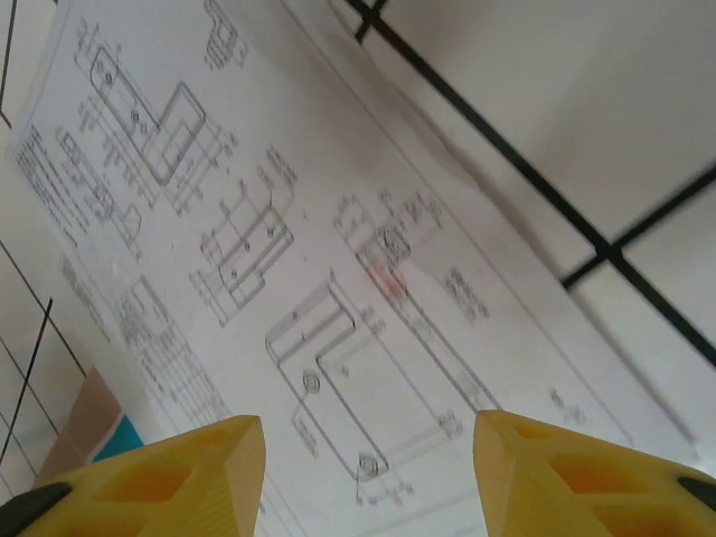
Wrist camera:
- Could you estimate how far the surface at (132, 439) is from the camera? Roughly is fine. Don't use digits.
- Twenty-nine centimetres
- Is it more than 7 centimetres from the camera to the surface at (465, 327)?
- Yes
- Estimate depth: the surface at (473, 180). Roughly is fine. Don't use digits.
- Thirteen centimetres
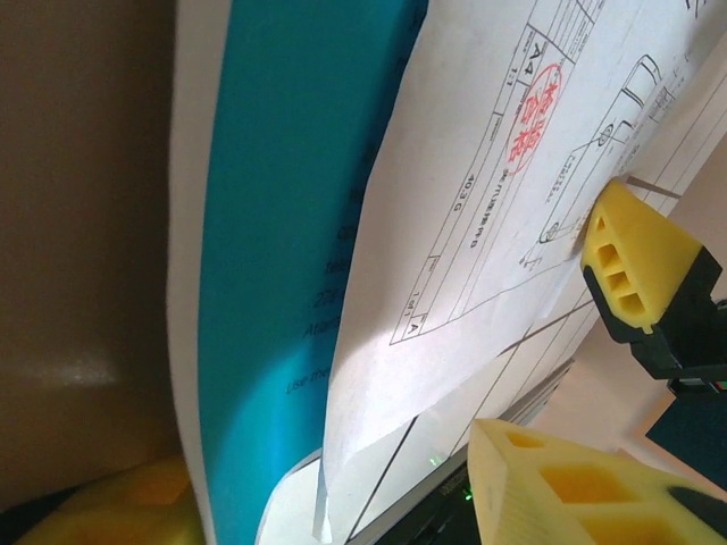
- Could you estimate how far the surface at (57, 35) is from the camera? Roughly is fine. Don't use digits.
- Four centimetres
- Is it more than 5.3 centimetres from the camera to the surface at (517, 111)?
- Yes
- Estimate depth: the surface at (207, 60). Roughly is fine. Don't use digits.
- Five centimetres
